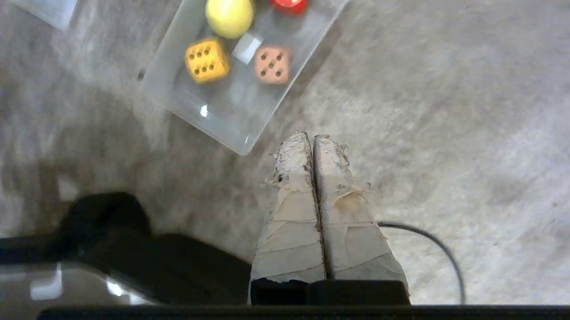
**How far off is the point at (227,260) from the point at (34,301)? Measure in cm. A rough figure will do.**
28 centimetres

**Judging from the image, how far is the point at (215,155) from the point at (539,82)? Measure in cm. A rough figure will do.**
54 centimetres

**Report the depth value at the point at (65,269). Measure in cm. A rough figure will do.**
27 centimetres

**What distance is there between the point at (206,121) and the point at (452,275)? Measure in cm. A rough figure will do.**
54 centimetres

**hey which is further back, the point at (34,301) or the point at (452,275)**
the point at (452,275)

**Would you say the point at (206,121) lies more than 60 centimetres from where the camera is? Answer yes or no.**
no

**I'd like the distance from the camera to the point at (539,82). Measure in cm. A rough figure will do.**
45 centimetres

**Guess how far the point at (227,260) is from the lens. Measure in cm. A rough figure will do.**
52 centimetres

